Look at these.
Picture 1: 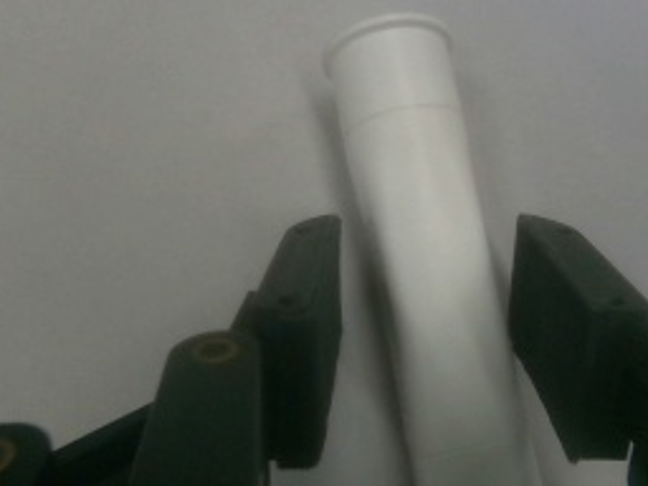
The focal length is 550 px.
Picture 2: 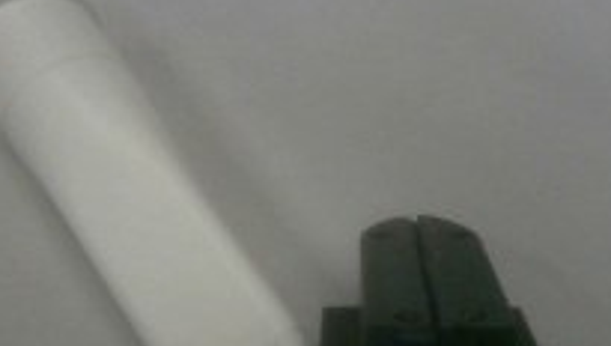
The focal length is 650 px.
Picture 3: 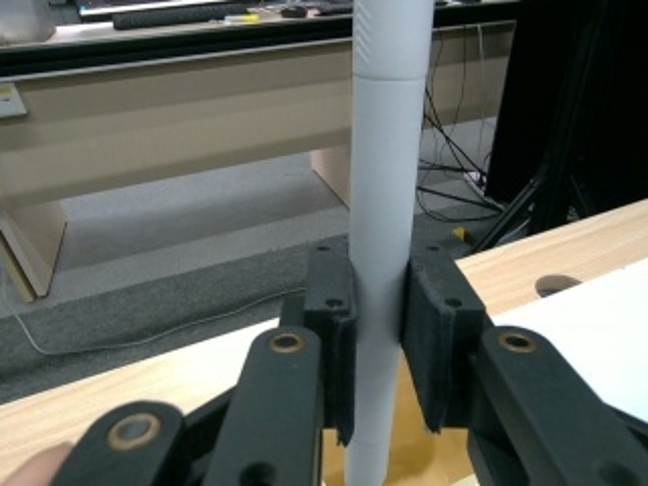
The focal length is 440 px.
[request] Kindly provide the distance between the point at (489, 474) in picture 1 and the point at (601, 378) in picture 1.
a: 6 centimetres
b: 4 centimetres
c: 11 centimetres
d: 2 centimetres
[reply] d
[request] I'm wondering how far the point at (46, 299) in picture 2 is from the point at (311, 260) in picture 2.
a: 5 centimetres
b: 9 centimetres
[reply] a
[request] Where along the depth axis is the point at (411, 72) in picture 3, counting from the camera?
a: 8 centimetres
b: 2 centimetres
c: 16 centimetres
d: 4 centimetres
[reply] a
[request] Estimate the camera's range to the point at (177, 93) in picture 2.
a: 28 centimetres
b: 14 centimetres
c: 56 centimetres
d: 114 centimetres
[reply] b
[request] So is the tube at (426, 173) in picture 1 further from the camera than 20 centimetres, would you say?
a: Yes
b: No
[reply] b
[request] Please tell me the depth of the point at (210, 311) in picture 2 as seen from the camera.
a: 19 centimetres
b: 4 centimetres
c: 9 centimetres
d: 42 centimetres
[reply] c
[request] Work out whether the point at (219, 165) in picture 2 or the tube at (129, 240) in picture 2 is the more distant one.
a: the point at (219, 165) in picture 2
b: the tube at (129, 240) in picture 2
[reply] a
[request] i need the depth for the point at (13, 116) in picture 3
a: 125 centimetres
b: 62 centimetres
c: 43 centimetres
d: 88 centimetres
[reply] a
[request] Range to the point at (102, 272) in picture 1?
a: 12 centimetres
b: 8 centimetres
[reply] a
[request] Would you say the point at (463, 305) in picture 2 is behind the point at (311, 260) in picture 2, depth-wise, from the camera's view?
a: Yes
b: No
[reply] b
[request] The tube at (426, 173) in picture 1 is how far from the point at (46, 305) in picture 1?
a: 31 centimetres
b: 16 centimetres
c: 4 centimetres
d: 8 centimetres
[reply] d
